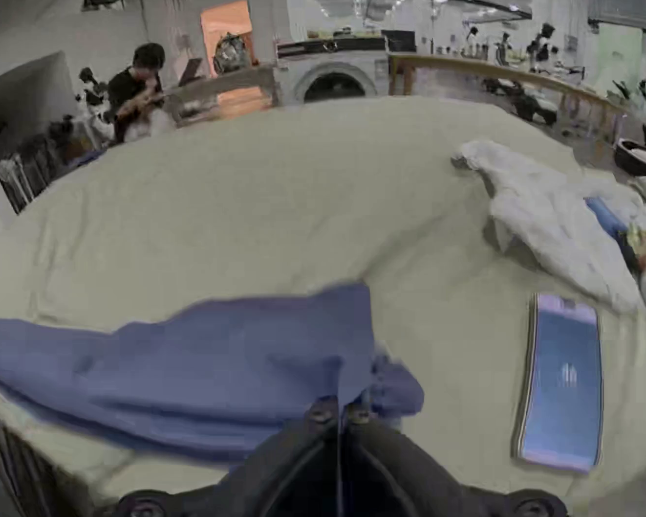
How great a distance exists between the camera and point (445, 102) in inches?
33.33

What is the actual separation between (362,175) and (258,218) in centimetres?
17.2

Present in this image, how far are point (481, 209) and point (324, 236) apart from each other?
0.665 ft

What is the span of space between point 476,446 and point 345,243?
226mm

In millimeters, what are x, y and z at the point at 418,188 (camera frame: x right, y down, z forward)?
(132, -100, 367)

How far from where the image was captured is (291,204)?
1.222ft

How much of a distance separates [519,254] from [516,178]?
0.422 ft

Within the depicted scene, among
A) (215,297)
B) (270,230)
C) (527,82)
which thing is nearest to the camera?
(215,297)

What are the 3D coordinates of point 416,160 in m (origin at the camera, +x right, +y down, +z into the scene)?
(0.156, -0.169, 0.439)

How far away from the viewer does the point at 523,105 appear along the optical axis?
2.86 m

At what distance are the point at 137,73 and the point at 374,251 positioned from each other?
6.813ft

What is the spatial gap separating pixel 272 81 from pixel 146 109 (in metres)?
0.90

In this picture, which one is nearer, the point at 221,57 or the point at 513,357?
the point at 513,357

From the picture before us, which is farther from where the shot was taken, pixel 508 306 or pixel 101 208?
pixel 101 208

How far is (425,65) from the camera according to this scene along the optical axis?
48.46 inches

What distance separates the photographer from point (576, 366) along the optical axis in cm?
14.7

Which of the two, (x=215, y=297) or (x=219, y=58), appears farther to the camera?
(x=219, y=58)

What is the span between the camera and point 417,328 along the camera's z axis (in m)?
0.21

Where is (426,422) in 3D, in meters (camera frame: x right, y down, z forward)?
(0.068, 0.108, 0.154)

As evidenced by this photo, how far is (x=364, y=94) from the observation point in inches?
55.22

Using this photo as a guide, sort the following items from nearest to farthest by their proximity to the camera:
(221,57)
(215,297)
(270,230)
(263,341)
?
1. (263,341)
2. (215,297)
3. (270,230)
4. (221,57)

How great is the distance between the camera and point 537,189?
11.36 inches

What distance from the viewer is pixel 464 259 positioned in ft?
0.84
